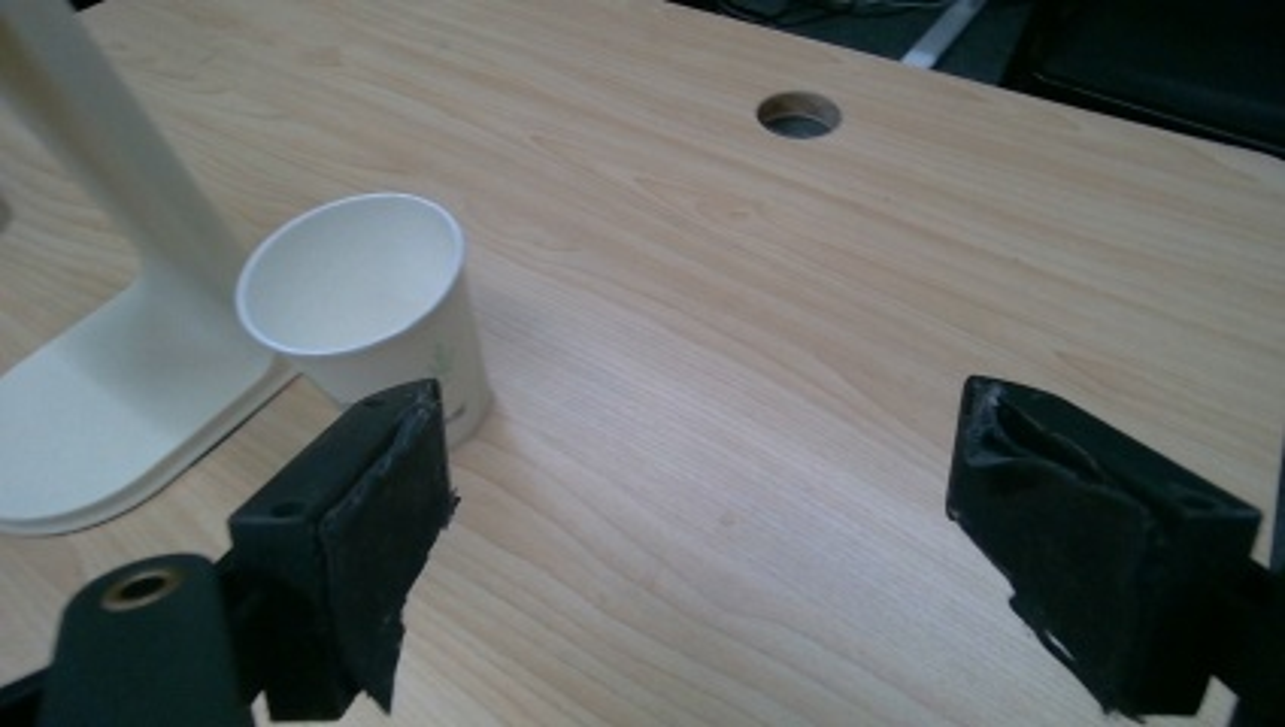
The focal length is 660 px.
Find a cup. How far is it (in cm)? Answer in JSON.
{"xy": [350, 286], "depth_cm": 24.2}
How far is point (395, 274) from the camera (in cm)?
24.6
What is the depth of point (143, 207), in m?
0.23
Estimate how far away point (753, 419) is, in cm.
26.5
